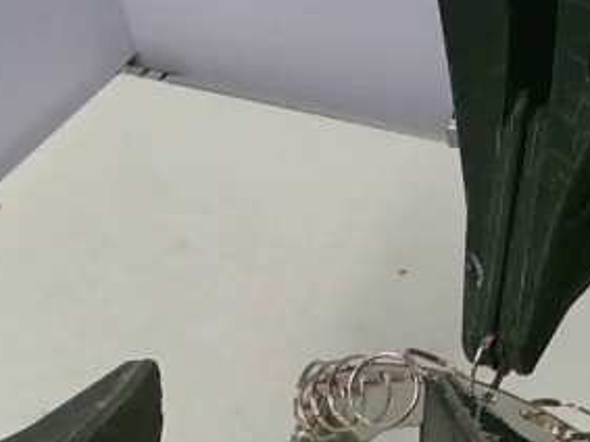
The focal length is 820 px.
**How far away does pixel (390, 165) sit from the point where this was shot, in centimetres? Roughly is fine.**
84

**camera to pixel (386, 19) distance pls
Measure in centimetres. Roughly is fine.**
87

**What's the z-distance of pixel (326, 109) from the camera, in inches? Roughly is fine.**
38

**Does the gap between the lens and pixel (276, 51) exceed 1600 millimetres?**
no

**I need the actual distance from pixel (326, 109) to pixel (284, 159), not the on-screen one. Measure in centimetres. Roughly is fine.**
13

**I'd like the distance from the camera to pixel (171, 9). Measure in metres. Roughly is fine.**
1.00

